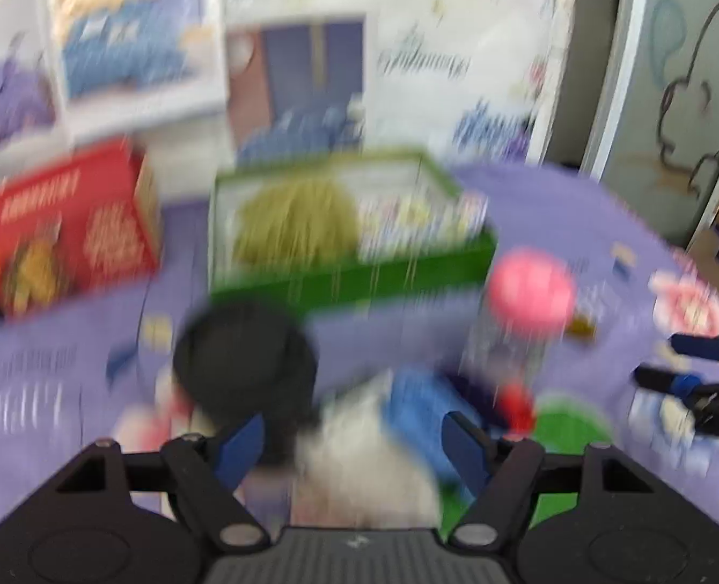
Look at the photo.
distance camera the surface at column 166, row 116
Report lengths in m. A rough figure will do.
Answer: 0.41
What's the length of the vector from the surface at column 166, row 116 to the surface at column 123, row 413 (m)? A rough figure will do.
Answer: 0.34
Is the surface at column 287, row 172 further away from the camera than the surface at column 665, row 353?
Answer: Yes
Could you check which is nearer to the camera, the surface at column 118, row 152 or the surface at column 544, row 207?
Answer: surface at column 118, row 152
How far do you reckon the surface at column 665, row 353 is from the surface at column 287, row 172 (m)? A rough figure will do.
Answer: 0.52
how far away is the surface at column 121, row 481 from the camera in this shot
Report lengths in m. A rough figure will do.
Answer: 0.07
